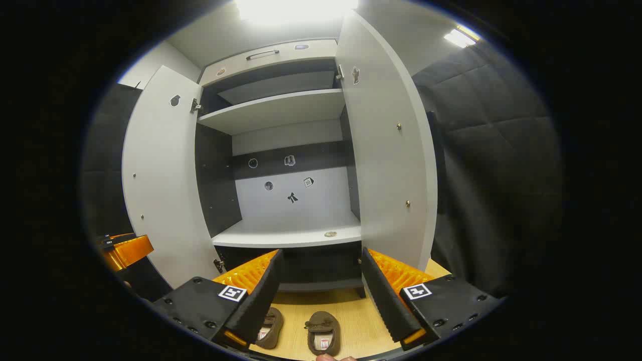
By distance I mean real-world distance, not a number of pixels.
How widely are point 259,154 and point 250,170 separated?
0.090 m

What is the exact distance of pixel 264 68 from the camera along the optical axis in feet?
1.218

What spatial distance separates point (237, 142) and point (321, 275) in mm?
697

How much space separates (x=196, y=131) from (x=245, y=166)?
30.1 cm

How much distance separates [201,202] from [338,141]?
57.1 centimetres

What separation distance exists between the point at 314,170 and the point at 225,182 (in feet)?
1.211

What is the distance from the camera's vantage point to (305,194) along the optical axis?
0.655 meters

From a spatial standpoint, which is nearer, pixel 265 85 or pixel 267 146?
pixel 265 85

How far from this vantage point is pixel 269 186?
2.132 ft

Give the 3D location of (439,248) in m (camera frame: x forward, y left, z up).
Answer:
(0.744, -0.760, -0.475)

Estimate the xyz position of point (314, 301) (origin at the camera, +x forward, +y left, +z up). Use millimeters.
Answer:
(417, 27, -464)

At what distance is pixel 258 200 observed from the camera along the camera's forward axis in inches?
25.70

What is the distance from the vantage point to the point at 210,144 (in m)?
0.457

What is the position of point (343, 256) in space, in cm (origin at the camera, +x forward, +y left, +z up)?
(55.7, -8.3, -32.0)

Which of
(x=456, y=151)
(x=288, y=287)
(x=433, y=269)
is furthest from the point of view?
(x=456, y=151)

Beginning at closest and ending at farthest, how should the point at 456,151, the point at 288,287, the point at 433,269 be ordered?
the point at 288,287 → the point at 433,269 → the point at 456,151

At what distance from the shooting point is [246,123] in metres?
0.520

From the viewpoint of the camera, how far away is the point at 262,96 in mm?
569

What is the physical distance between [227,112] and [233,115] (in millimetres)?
32

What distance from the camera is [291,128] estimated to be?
635 mm

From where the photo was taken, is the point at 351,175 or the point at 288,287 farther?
the point at 351,175

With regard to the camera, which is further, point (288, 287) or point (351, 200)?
point (351, 200)

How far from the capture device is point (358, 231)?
0.393 metres
